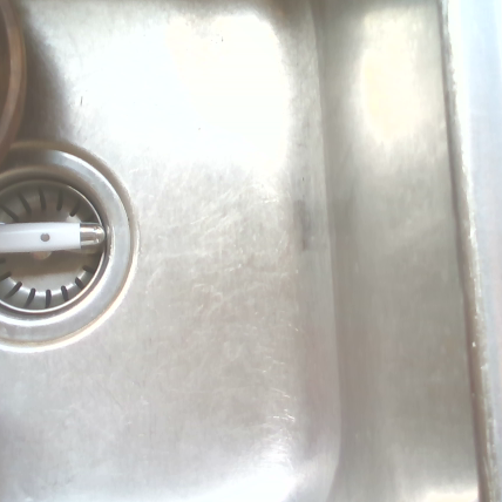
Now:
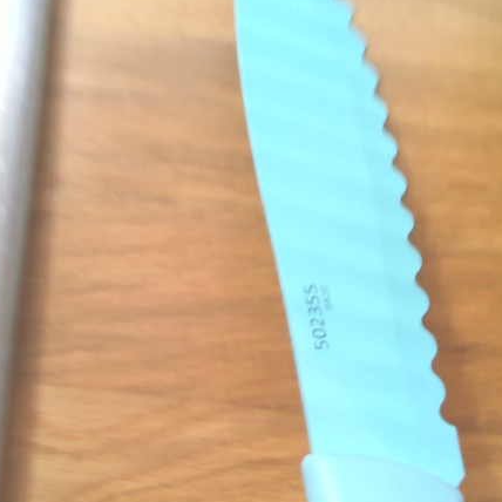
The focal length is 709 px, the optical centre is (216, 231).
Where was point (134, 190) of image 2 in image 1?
out of view
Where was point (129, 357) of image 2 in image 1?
out of view
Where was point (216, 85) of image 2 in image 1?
out of view
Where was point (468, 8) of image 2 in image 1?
out of view
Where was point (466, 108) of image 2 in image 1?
out of view
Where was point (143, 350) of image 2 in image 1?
out of view
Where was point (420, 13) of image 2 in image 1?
out of view
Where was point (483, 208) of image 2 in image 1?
out of view
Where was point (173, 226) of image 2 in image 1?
out of view
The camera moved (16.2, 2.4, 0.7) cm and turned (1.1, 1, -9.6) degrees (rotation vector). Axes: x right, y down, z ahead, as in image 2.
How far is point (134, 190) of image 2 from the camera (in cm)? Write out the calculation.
Same point in image 1: out of view, so can't triangulate
Depth ≈ 21.0 cm
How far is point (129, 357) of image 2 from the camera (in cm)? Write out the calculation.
Same point in image 1: out of view, so can't triangulate
Depth ≈ 20.8 cm
